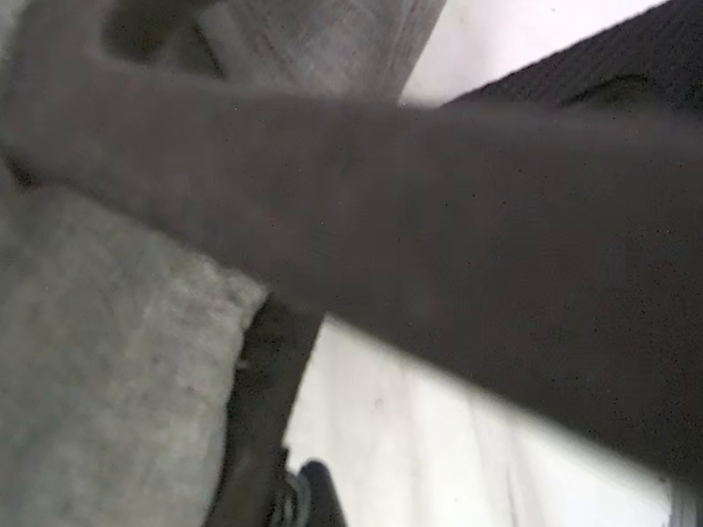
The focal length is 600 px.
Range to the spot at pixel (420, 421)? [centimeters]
14.5
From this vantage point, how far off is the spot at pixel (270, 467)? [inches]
3.8
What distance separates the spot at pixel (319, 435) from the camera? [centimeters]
13.4
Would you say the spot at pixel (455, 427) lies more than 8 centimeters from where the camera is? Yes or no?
Yes
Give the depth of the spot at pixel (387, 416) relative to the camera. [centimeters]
14.2
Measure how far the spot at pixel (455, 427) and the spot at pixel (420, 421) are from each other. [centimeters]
0.9
